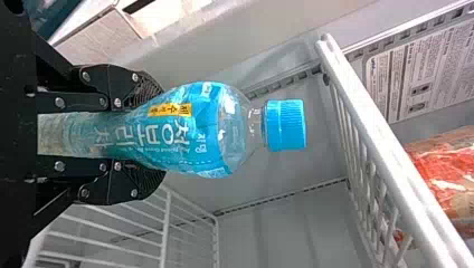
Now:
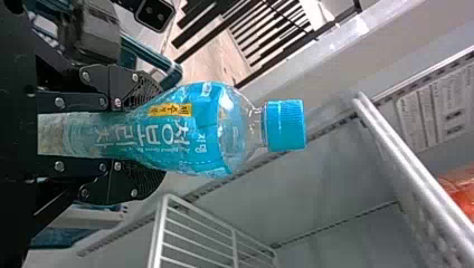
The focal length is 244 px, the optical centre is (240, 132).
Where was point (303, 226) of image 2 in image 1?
[248, 195]
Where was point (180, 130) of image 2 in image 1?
moved
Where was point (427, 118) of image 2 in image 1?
[394, 89]
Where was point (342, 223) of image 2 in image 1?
[289, 196]
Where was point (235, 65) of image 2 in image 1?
hidden
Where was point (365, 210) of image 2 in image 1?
[313, 185]
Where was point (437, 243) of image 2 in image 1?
[377, 221]
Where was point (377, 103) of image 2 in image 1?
[346, 58]
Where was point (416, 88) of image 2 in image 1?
[391, 47]
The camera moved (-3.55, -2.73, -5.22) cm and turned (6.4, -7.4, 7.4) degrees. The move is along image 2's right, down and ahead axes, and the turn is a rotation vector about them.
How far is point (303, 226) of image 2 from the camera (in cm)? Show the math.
In image 1: (248, 195)
Lens distortion: small
Without the rotation = (248, 195) rotated by (-6.4, 7.4, -7.4) degrees = (291, 222)
Shift in x = 291 - 303 = -12 px
Pixels from centre = 291 - 240 = 51 px
Depth = (focal length · move right - pixels from centre · move ahead) / shift = (244 · (-3.55) - 51 · (-5.22)) / (-12) = (-866.2 - (-266.22)) / (-12) = -599.98 / (-12) = 50.0 cm
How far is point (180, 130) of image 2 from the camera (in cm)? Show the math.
In image 1: it moved, so can't triangulate
Depth by eye ≈ 11.3 cm
